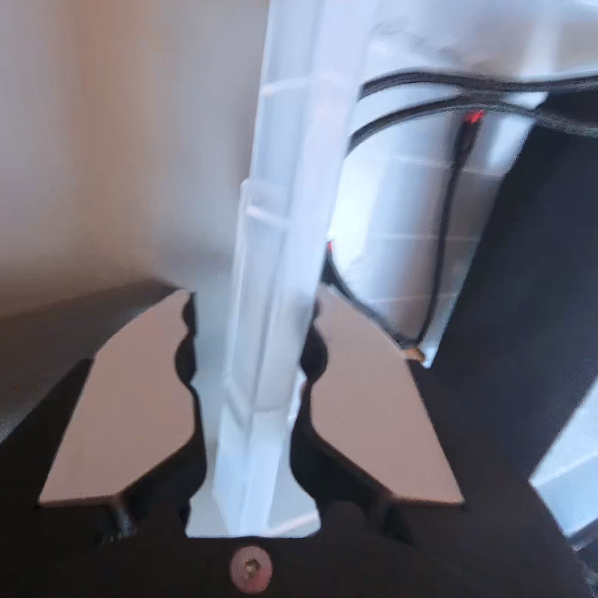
The translucent white bin at (296,165) to the plain pale wall at (8,73), how far? No need to be exact. Write numbers in words.

Eighty-one millimetres

Of the two, the dark panel at (565,235) and the translucent white bin at (296,165), which one is farther back?

The dark panel

depth of the point at (330,31)
No need to be exact. Write numbers in words.

Eighty-three millimetres

Please report the distance between the lens and the plain pale wall at (8,73). No need to be exact. Write numbers in words.

Ninety millimetres

Who is nearer to the camera, the point at (96,247) or the point at (358,495)?

The point at (358,495)

